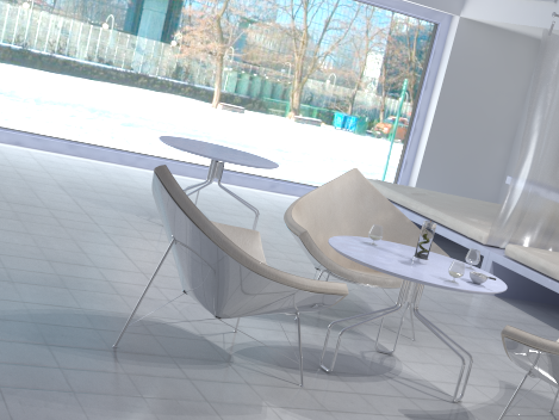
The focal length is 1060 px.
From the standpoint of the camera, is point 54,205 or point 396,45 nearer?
point 54,205

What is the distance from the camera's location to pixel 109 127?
10778mm

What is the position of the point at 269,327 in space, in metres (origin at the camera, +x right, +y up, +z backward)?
(-0.04, -0.57, -5.11)

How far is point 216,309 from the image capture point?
4212 mm

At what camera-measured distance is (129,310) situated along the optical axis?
15.8ft

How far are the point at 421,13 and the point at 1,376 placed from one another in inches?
281

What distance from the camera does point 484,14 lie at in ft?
31.6

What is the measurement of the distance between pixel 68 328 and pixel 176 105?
269 inches

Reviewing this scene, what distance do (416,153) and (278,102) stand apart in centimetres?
185

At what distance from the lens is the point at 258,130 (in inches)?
449

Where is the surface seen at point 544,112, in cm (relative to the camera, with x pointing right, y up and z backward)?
(182, 67, -717)

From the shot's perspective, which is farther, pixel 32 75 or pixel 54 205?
pixel 32 75

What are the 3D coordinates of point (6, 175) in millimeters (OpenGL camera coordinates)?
(-1867, 232, -7381)

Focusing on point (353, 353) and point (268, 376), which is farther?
point (353, 353)

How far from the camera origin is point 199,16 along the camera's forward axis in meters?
10.9

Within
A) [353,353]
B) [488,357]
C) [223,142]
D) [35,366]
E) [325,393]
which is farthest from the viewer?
[223,142]

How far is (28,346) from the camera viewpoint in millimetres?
4028

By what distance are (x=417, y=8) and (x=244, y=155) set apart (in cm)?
345

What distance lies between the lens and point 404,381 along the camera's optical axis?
15.6 ft

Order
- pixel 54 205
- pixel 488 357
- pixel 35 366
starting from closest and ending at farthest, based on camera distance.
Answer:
pixel 35 366 → pixel 488 357 → pixel 54 205

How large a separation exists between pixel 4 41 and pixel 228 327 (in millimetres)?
6159

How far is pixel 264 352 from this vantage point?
15.3ft

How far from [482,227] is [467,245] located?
22 cm
